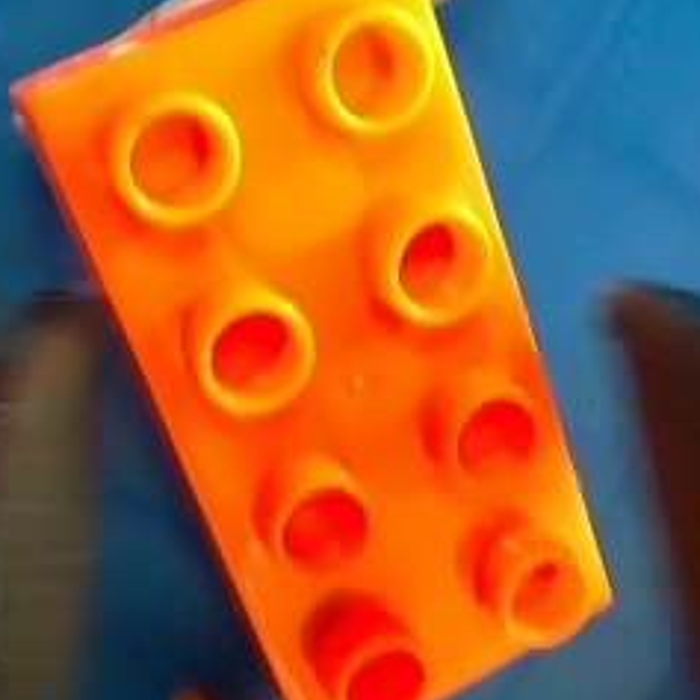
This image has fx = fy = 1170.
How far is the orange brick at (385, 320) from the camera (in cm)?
9.4
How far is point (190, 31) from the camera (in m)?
0.089
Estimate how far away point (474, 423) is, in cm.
9.7
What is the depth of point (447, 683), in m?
0.096
